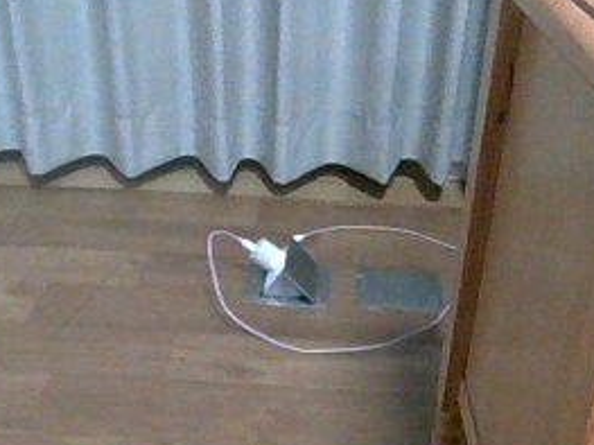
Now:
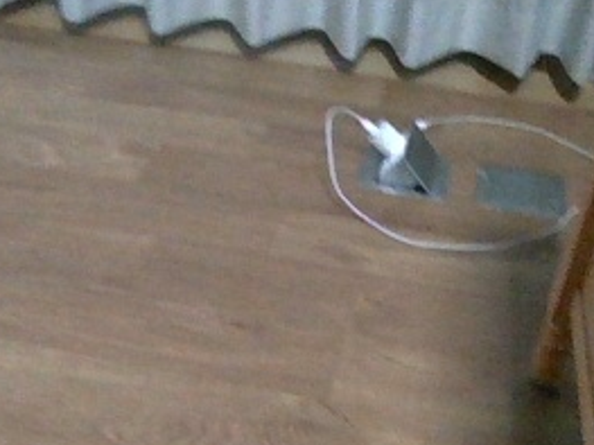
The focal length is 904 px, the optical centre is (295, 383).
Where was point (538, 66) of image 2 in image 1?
[400, 172]
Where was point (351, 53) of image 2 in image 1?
[224, 175]
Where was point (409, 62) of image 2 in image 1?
[281, 178]
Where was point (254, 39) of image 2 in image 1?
[130, 171]
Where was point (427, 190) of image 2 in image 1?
[311, 299]
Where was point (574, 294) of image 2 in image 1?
[459, 382]
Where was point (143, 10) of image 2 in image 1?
[20, 154]
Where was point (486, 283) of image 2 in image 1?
[377, 381]
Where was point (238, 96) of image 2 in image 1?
[119, 228]
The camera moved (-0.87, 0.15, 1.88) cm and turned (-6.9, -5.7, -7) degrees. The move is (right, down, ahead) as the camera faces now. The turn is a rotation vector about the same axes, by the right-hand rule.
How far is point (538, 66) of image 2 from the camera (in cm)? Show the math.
In image 1: (400, 172)
Lens distortion: small
Corrected for the turn = (400, 172) rotated by (6.9, 5.7, 7) degrees = (531, 69)
Parallax in x = 531 - 538 = -7 px, too small to triangulate
Depth by eye ~ 153.5 cm
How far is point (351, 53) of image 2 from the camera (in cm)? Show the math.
In image 1: (224, 175)
Lens distortion: small
Corrected for the turn = (224, 175) rotated by (6.9, 5.7, 7) degrees = (347, 55)
Parallax in x = 347 - 351 = -4 px, too small to triangulate
Depth by eye ~ 149.0 cm
